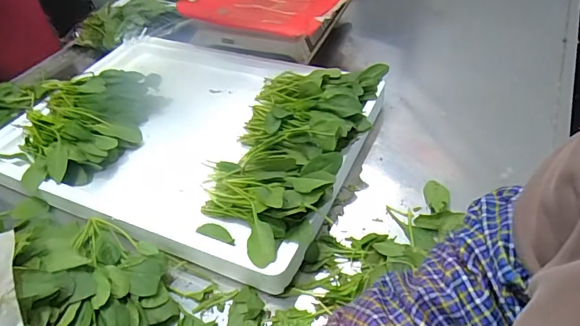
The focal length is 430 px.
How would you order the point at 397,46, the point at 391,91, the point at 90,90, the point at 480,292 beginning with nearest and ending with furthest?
the point at 480,292 < the point at 90,90 < the point at 397,46 < the point at 391,91

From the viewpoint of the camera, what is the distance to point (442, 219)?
1.953 ft

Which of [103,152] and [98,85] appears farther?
[98,85]

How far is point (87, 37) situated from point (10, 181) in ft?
1.573

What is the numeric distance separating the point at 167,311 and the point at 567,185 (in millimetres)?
448

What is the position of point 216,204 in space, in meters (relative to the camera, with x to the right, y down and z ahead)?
(-0.104, 0.059, 0.608)

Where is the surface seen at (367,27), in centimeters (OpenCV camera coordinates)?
(26.1, -45.5, 144.4)

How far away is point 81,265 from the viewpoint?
50.0cm

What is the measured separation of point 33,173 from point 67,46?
51.5 centimetres

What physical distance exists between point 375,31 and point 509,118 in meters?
1.029

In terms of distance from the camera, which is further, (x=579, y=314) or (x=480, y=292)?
(x=480, y=292)

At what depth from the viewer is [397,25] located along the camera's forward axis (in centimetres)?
152.4

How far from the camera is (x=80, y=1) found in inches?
73.93

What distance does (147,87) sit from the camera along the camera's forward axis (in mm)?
856

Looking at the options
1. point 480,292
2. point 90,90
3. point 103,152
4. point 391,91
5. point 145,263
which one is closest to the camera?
point 480,292

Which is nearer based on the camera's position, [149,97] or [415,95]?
[149,97]

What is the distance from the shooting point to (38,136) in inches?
28.76

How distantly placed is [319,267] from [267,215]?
0.329 ft

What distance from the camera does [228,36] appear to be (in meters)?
0.884

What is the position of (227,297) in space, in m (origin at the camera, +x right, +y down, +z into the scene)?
(-0.079, 0.172, 0.548)

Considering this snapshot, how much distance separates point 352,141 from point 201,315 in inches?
12.69

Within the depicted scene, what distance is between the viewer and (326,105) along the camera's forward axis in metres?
0.679

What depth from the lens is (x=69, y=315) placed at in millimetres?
468
